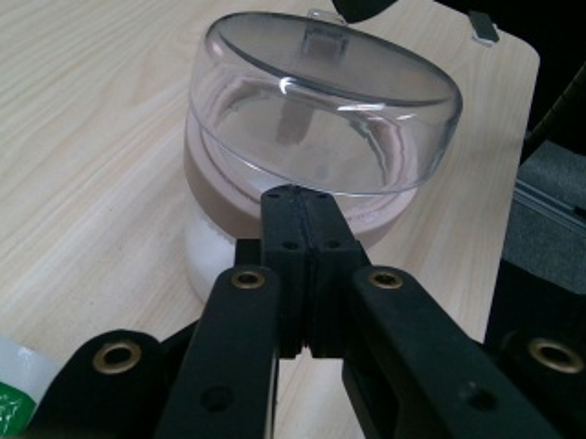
How far does the camera sit from point 430,342? -> I'd say 60mm.
Which is closest to the camera between point 107,184 and point 309,320? -> Point 309,320 is closer to the camera.
distance point 107,184 and point 454,15 -> About 373mm apart.
Compute the depth of point 518,151 in camera coordinates. -> Point 518,151 sits about 308mm away.
What's the distance to point 454,15 from the camera position? -> I'd say 404mm.
distance camera point 248,285 -> Somewhere near 73mm.
Find the depth of point 495,78. -> Its depth is about 356mm.
